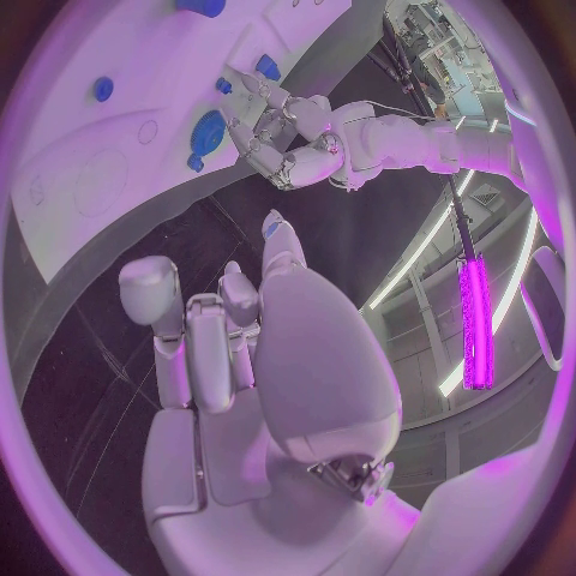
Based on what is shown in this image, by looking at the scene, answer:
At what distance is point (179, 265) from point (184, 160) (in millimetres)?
571

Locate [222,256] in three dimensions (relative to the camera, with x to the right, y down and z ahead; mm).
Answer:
(-318, -132, 822)

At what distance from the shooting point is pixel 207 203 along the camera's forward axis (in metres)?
0.80

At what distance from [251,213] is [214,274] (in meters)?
0.34

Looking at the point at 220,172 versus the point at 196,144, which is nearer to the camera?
the point at 196,144

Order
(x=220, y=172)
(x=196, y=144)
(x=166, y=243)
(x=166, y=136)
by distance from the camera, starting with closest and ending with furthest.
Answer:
(x=166, y=136)
(x=196, y=144)
(x=220, y=172)
(x=166, y=243)

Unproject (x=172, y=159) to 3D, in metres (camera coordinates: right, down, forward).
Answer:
(-0.150, -0.140, 0.163)

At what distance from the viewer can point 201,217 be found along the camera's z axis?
30.06 inches

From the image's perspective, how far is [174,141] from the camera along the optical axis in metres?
0.14

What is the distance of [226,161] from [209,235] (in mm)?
548

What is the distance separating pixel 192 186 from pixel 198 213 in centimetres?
58.2

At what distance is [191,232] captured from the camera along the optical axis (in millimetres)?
717

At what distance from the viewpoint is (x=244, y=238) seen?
37.19 inches

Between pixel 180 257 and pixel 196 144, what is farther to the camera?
pixel 180 257

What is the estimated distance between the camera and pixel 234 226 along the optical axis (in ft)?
2.98

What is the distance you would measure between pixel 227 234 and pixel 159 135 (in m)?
0.77

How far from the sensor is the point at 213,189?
0.34m

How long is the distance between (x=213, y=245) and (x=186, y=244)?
141mm

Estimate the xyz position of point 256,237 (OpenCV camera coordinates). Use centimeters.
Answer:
(-15.4, -23.6, 92.7)

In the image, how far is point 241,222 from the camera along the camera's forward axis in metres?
0.90

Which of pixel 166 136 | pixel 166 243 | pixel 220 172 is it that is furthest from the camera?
pixel 166 243

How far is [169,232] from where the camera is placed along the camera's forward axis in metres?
0.64
